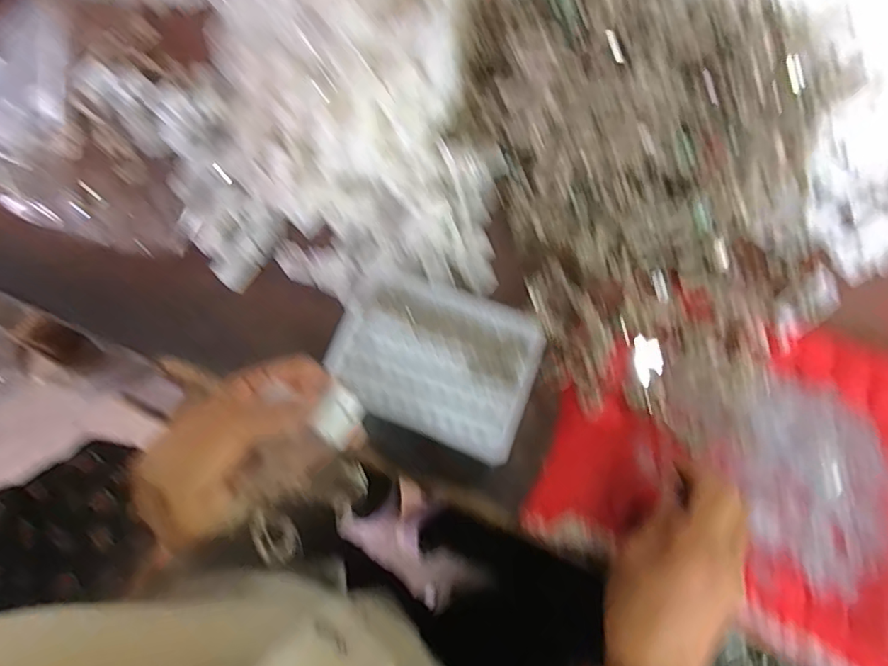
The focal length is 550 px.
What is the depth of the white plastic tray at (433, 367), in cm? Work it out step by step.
Opposite edges: (341, 318), (528, 399)
Actual size ≈ 14.2 cm
Size in the image = sqrt((528 - 341)^2 + (399 - 318)^2) = 204 px
Depth = focal length * actual size / size in the image = 550 * 14.2 / 204 = 38.3 cm
